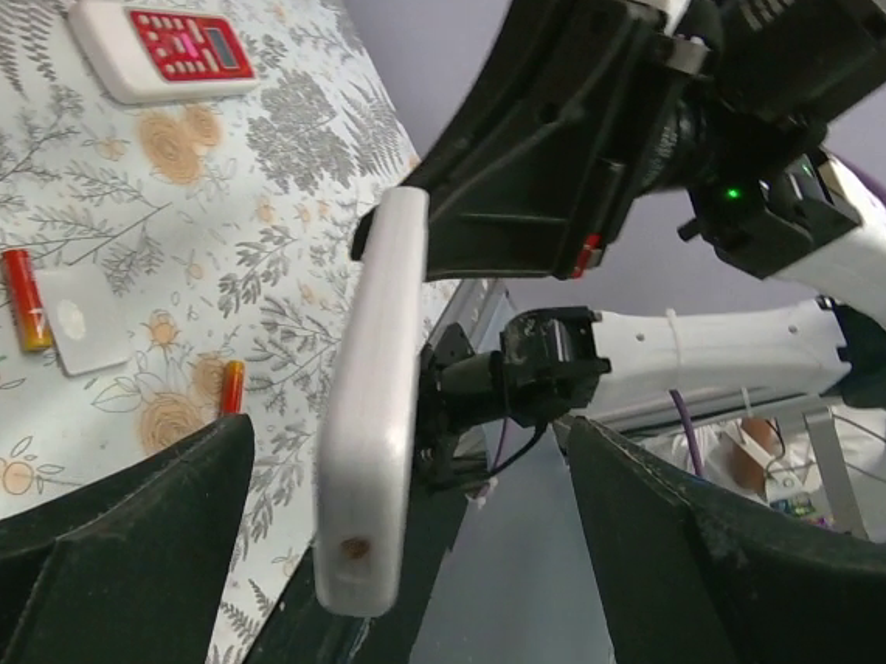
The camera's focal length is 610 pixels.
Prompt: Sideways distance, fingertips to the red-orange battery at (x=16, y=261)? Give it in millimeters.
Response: Maybe 167 mm left.

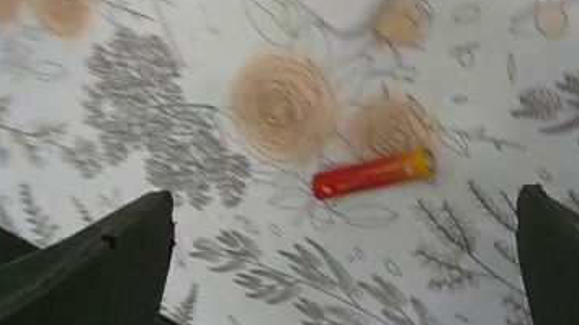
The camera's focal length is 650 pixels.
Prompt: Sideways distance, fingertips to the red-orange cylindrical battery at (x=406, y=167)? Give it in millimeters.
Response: Maybe 19 mm right.

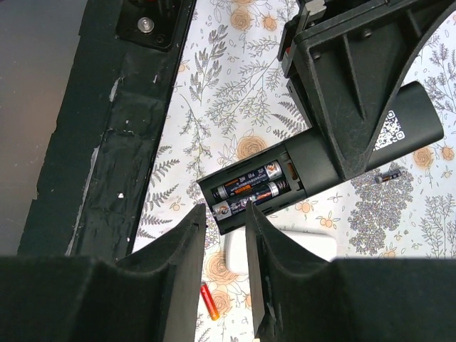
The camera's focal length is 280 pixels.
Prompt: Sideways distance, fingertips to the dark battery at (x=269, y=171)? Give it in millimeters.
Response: Maybe 27 mm right.

